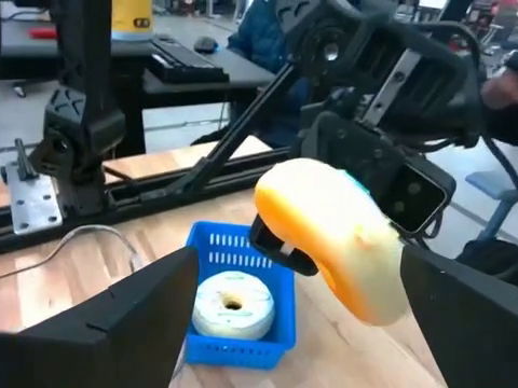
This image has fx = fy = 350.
Operator: If I wanted my jaws lined up with the small blue basket at 228,253, how far would I slide sideways in millimetres? Format: JSON Use signs: + is left.
Robot: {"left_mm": 61}
Operator: If the hand keeps moving straight where it points, how far until the fingertips are level with the small blue basket at 228,253 in millimetres? Format: JSON
Robot: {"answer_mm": 266}
